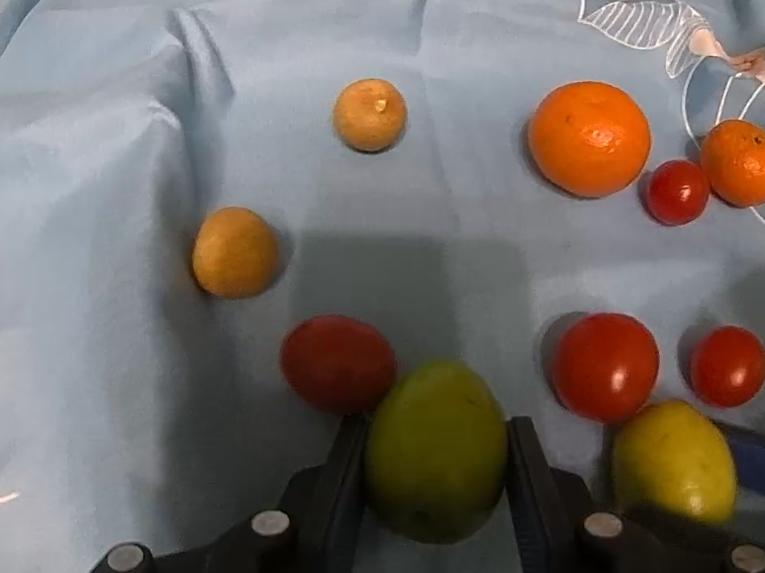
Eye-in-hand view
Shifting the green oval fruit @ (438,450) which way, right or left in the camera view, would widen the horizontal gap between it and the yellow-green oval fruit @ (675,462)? Left.
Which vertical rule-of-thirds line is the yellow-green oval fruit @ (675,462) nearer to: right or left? Right.
